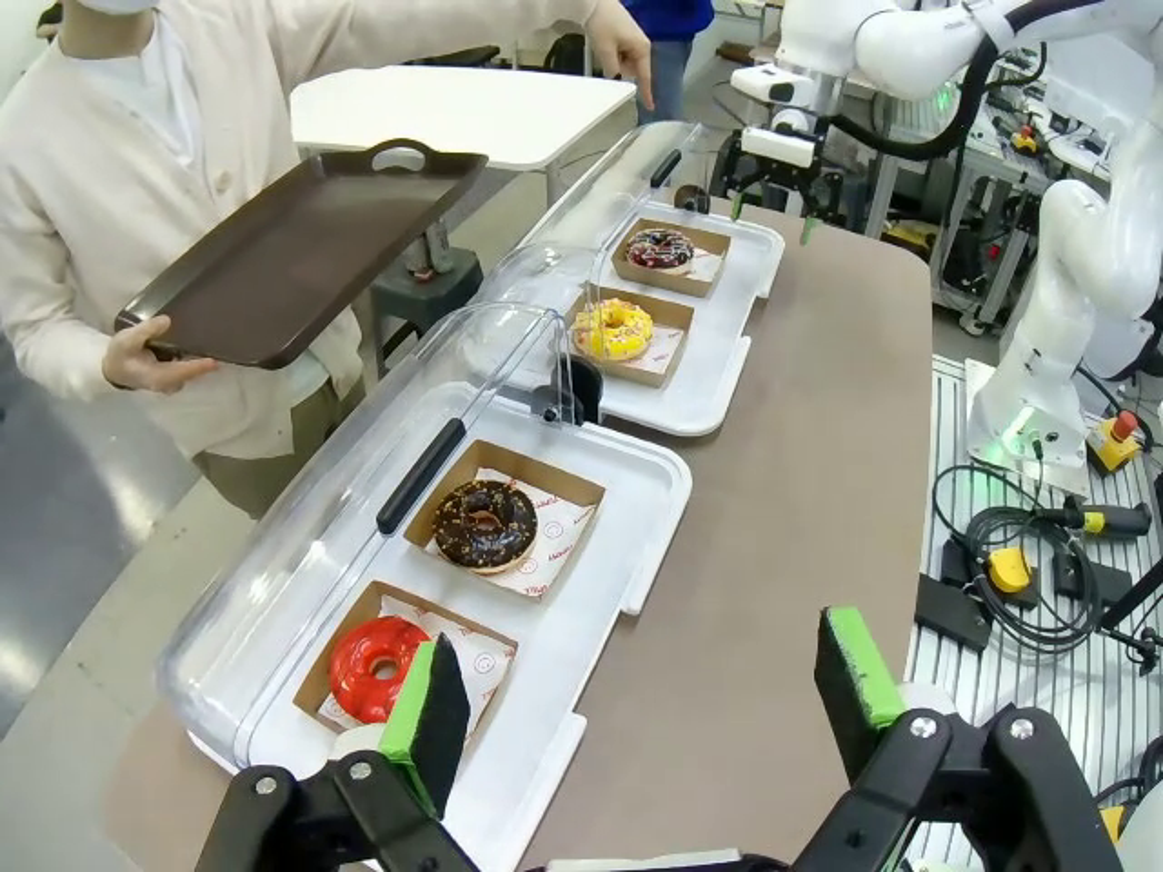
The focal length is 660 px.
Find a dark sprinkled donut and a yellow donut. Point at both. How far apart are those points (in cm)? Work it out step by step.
Dark sprinkled donut: at (486, 522), depth ≈ 58.0 cm
Yellow donut: at (611, 331), depth ≈ 75.0 cm
Difference across the image ≈ 23.3 cm
Depth difference = 75.0 − 58.0 = 17.0 cm
Total distance = √(difference across the image² + depth difference²) = √(23.3² + 17.0²) = 28.8 cm
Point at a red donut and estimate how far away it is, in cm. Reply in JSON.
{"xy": [377, 644], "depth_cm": 49.1}
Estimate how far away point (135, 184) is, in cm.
49.4
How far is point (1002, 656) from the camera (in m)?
0.65
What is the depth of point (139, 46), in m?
0.43
